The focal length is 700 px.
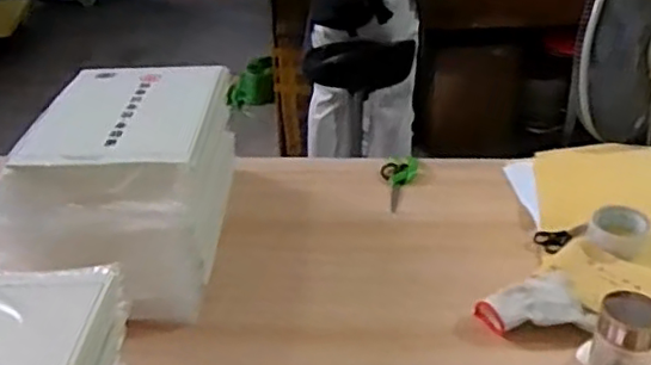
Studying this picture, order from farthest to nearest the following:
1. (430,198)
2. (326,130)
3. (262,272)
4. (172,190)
(326,130) > (430,198) > (262,272) > (172,190)

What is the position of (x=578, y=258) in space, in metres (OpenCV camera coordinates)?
(0.404, 0.121, 1.130)

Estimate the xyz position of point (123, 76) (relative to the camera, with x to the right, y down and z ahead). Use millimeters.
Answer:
(-373, -195, 1293)

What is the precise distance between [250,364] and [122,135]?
40.8 centimetres

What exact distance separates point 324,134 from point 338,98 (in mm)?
158

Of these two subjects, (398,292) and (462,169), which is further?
(462,169)

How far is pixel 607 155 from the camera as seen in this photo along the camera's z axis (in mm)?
1391

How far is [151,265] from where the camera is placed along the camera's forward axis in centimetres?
97.4

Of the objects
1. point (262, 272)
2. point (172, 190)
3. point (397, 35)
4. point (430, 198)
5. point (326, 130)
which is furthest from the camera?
point (326, 130)

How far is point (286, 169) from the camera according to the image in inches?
56.35

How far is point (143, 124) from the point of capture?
1.151m

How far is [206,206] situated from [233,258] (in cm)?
9.8

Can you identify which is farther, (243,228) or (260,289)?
(243,228)

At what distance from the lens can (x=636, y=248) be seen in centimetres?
113.1

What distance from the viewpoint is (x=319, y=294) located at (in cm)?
109.6

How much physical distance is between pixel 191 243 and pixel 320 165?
0.452 metres

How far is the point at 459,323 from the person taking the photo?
1037 millimetres

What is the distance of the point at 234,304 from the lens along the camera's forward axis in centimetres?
107.4

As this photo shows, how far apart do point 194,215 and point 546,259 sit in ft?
1.867

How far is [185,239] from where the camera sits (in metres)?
1.040

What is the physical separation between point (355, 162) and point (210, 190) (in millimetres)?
382

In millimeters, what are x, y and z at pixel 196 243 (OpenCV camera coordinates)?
(-200, 96, 1092)

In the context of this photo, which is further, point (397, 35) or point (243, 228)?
point (397, 35)
